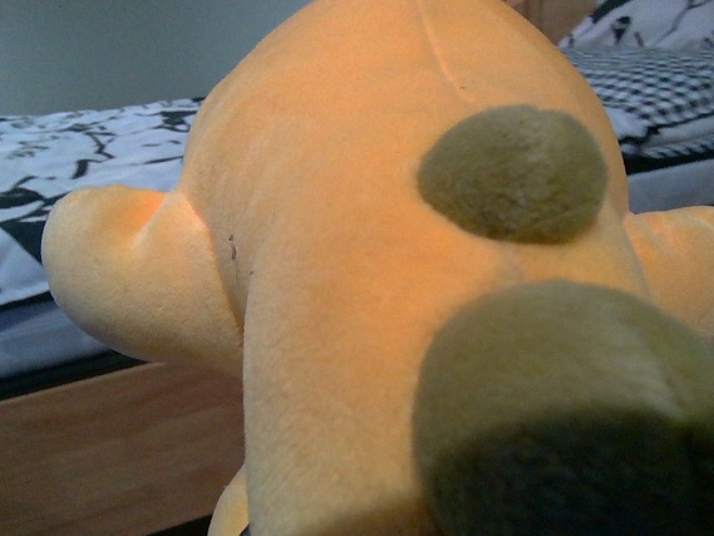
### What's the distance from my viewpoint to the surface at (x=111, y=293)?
Around 4.3 inches.

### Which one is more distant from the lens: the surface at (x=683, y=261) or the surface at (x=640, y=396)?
The farther one is the surface at (x=683, y=261).

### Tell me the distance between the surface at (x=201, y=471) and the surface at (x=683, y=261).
Estimated: 4.7 inches.

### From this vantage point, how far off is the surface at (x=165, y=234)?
Close to 4.3 inches.

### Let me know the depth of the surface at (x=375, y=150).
The surface at (x=375, y=150) sits about 3.0 inches away.

